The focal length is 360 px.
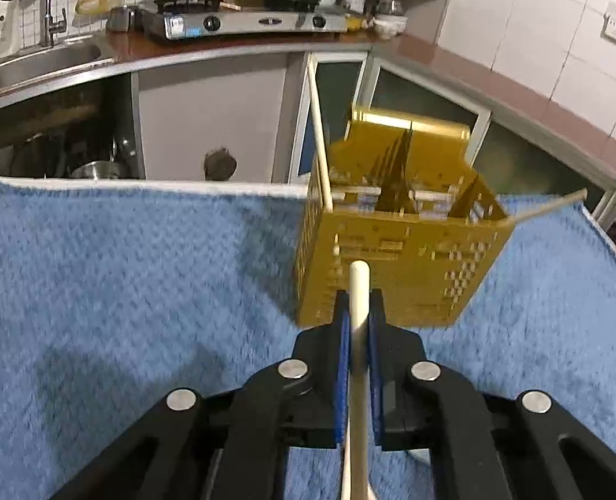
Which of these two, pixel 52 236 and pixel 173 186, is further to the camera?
pixel 173 186

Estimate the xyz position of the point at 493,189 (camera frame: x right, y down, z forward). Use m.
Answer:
(0.647, -0.206, 1.118)

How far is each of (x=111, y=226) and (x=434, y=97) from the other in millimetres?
1130

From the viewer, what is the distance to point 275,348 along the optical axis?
0.284m

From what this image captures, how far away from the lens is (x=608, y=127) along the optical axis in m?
1.053

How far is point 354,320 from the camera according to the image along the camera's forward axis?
0.102m

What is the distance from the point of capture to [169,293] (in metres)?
0.304

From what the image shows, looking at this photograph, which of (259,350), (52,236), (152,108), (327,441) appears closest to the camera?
(327,441)

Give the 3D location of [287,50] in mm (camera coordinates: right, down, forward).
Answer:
(-81, -615, 991)

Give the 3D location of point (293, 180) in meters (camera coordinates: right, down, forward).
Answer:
(-0.062, -0.286, 1.454)

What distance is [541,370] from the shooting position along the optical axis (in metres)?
0.289

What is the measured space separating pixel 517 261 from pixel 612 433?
0.840 ft

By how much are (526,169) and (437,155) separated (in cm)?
95.5

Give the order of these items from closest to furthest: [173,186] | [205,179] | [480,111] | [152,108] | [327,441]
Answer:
1. [327,441]
2. [173,186]
3. [152,108]
4. [480,111]
5. [205,179]

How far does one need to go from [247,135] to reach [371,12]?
102.7cm

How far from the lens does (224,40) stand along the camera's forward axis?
36.20 inches

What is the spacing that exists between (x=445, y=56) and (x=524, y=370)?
1.483m

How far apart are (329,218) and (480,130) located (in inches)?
40.94

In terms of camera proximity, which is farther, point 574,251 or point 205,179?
point 205,179

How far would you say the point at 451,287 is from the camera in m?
0.279

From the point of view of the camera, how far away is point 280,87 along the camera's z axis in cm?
117.4

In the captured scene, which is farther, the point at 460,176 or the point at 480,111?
the point at 480,111

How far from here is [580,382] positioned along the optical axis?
277mm
